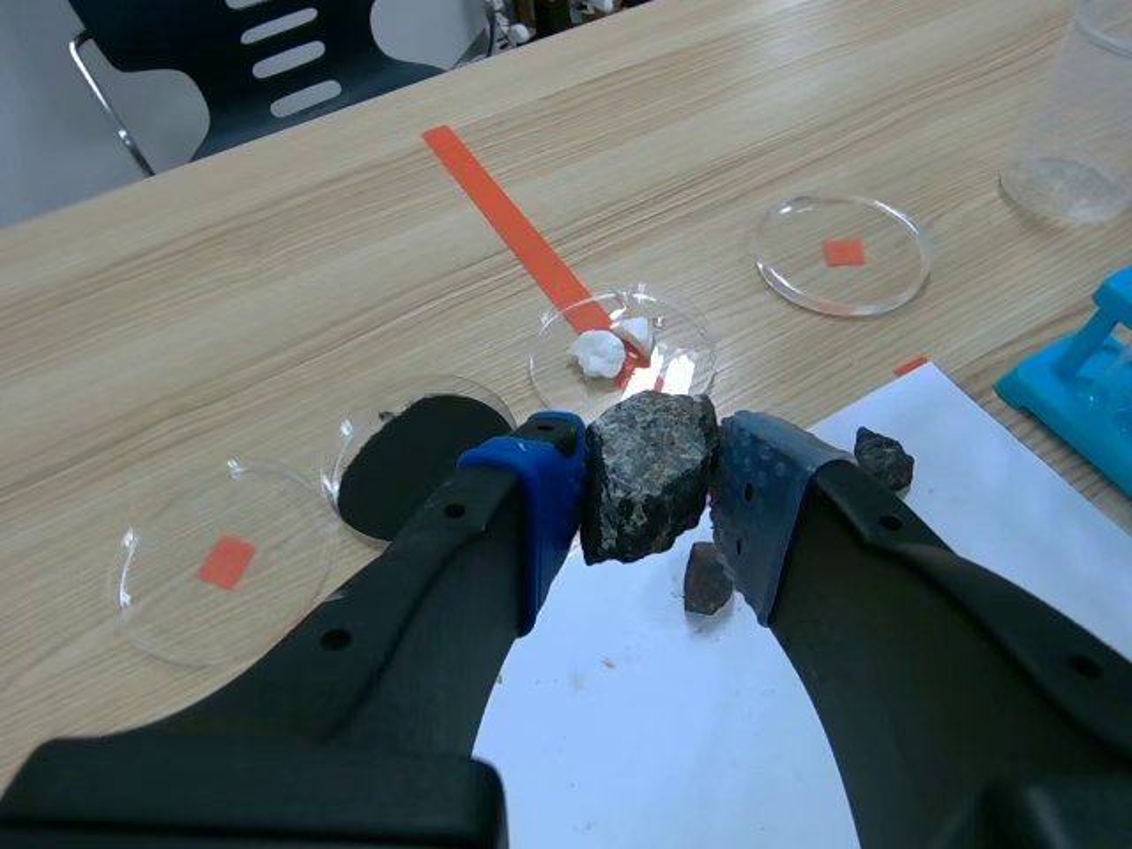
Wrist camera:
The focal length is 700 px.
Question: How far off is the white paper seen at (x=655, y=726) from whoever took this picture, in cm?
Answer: 24.1 centimetres

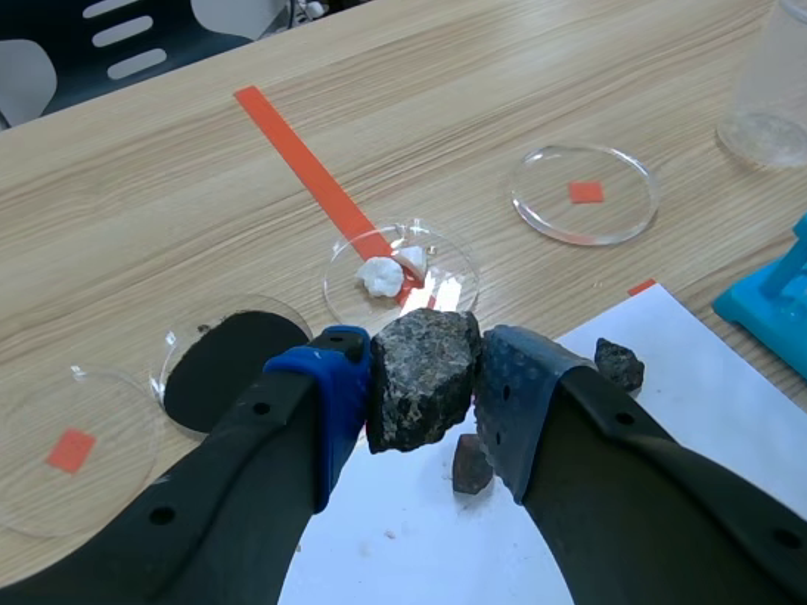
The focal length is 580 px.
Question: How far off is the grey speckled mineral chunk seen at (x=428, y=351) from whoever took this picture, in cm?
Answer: 13.9 centimetres

